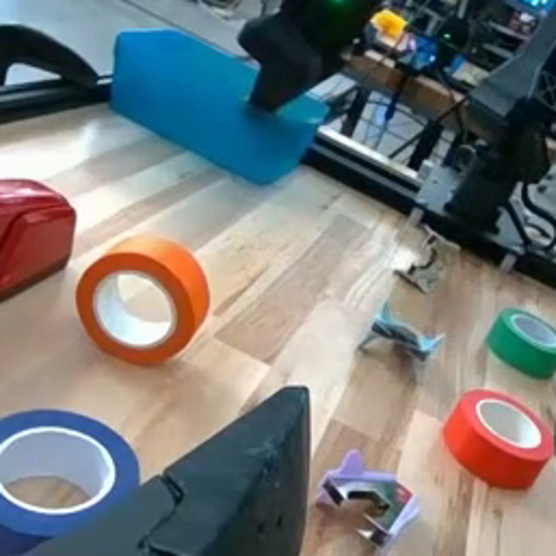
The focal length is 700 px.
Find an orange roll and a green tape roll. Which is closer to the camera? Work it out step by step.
Orange roll: at (143, 340), depth ≈ 36.2 cm
Green tape roll: at (528, 345), depth ≈ 54.3 cm
Comparison: 36.2 < 54.3
Answer: orange roll
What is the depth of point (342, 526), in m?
0.327
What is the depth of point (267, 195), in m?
0.648
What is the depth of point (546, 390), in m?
0.544
